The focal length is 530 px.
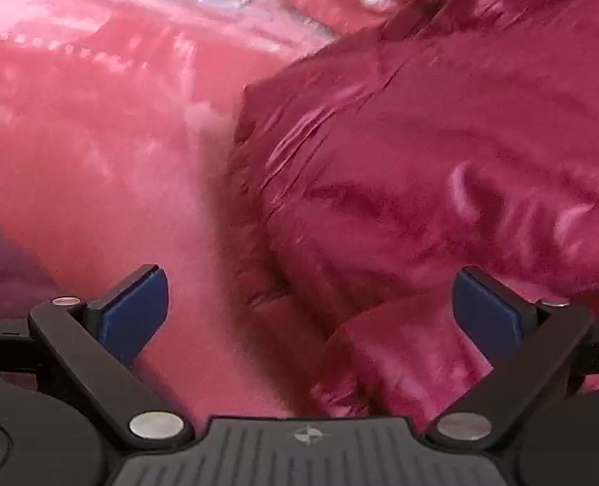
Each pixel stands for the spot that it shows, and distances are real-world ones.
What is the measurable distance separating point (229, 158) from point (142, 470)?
282 millimetres

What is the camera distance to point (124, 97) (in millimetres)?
367

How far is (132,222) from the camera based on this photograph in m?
0.246

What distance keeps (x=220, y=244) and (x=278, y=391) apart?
0.091 metres

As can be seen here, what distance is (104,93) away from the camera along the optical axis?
1.178 feet

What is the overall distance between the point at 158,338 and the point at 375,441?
153 mm

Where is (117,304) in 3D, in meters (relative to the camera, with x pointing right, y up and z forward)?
(-0.038, -0.014, 0.105)

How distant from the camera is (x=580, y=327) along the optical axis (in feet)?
0.274

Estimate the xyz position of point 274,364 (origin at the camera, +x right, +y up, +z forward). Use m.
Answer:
(-0.011, -0.050, 0.210)

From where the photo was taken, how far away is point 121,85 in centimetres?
38.7

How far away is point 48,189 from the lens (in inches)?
9.44

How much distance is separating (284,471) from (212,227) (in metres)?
0.223

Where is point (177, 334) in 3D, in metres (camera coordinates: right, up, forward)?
(-0.048, -0.037, 0.204)

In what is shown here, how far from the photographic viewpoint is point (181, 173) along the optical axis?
303mm

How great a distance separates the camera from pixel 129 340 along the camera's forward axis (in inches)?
4.35

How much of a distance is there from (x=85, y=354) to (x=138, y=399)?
0.015m

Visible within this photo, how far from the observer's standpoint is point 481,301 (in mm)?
115
